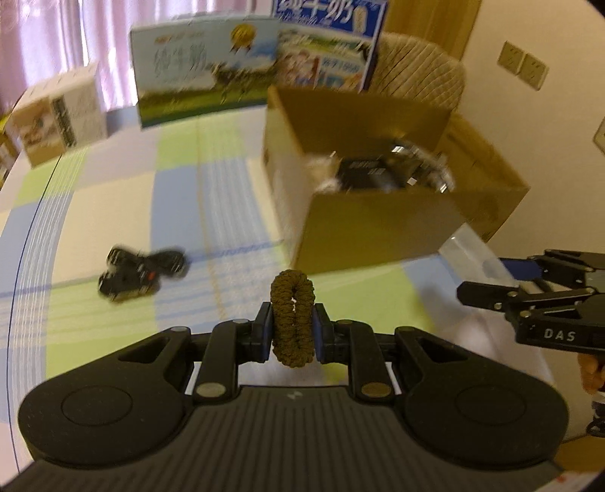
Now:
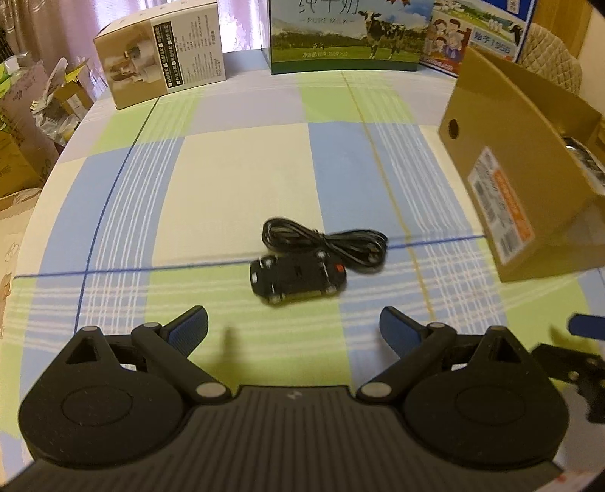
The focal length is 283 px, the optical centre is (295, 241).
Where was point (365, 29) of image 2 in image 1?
[213, 80]
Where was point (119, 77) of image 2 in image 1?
[30, 143]
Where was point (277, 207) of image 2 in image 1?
[123, 239]
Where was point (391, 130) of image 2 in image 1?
[220, 167]
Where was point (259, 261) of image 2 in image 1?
[104, 274]
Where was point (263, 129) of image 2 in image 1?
[124, 180]
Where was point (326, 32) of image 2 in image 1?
[180, 89]
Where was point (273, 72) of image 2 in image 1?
[143, 126]
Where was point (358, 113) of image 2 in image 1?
[196, 156]
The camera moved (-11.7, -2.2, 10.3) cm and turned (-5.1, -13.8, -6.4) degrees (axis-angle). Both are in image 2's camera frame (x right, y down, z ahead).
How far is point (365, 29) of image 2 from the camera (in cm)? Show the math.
Match in image 1: (213, 80)
Lens distortion: too large to triangulate
Depth: about 34.1 cm
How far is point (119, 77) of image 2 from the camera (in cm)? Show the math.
Match in image 1: (30, 143)
Lens distortion: too large to triangulate
Depth: about 30.2 cm
